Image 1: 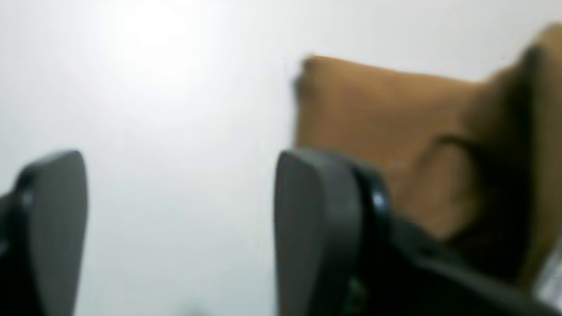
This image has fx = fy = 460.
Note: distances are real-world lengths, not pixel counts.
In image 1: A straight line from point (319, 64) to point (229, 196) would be 64 millimetres long.
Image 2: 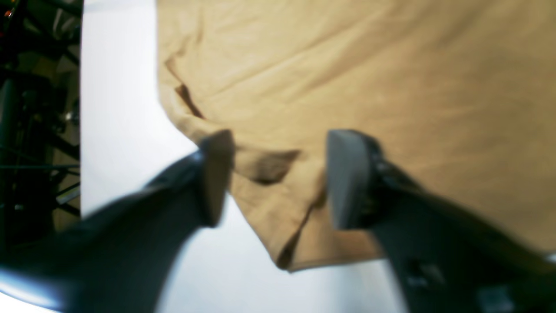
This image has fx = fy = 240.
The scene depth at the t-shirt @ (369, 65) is 175 millimetres.
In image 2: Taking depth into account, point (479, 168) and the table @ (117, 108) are 477 millimetres apart.
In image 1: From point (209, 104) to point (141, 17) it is 43 millimetres.
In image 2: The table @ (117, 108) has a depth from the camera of 393 millimetres.
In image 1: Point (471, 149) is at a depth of 203 millimetres.
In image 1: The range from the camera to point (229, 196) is 178 millimetres.
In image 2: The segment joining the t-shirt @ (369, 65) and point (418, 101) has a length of 45 millimetres.
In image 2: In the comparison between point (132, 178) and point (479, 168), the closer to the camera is point (479, 168).
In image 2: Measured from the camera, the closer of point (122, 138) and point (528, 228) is point (528, 228).
